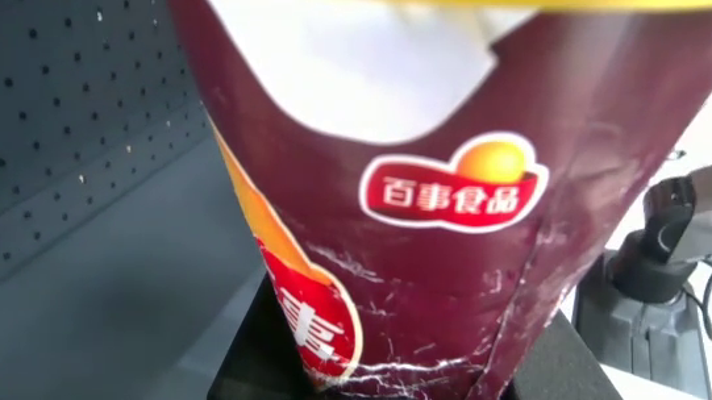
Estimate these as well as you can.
the depth at the surface at (17, 45)? I need it in cm. Use a full sentence. -> The surface at (17, 45) appears at a camera distance of 26.0 centimetres.
Give me the depth of the surface at (166, 95). I need it in cm. Use a full sentence. -> Judging by eye, the surface at (166, 95) is 40.7 centimetres from the camera.
Based on this photo, what's the distance between the surface at (215, 249) and the surface at (129, 145)? I need it in cm. Reply in plain English. -> Straight-line distance, the surface at (215, 249) to the surface at (129, 145): 12.2 centimetres.
Is the surface at (129, 145) less than 20 centimetres out from the lens? Return a boolean. -> false
Depth to the surface at (215, 249), please. I need it in cm. Use a full sentence. -> The surface at (215, 249) sits 37.5 centimetres from the camera.
What's the distance between the surface at (51, 267) and the surface at (166, 95)? I need it in cm. Use a full sentence. -> The 3D distance between the surface at (51, 267) and the surface at (166, 95) comes to 18.0 centimetres.
Is the surface at (140, 116) or the surface at (195, 349) the nearer one? Use a full sentence. -> Comparing the surface at (140, 116) with the surface at (195, 349), the nearer to the camera is the surface at (195, 349).
